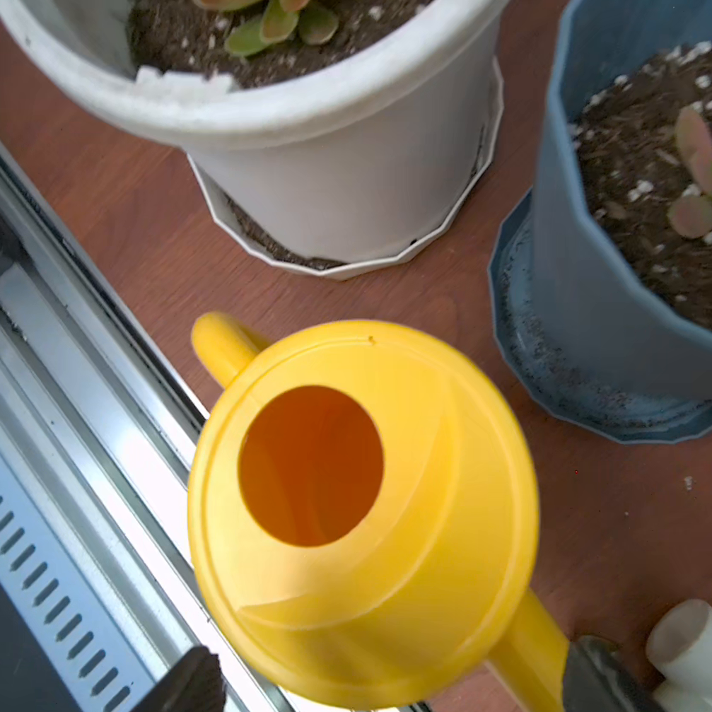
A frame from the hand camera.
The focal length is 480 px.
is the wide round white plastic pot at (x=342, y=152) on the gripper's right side No.
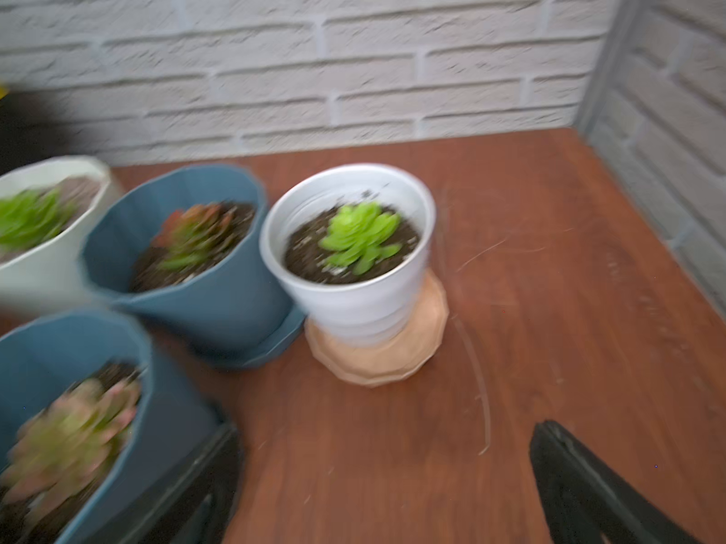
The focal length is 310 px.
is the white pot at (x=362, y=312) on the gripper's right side No.
